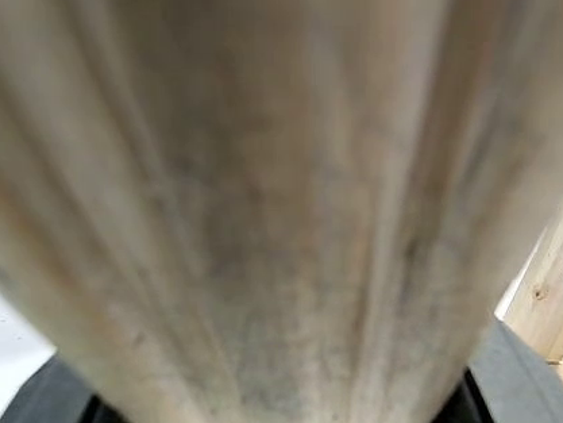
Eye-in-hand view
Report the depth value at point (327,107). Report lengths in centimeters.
6.2 centimeters

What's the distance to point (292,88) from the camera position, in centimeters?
6.0 centimeters

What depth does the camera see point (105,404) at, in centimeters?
6.1 centimeters

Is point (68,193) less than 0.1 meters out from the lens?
Yes

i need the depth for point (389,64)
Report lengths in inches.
2.4 inches

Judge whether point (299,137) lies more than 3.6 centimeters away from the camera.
Yes

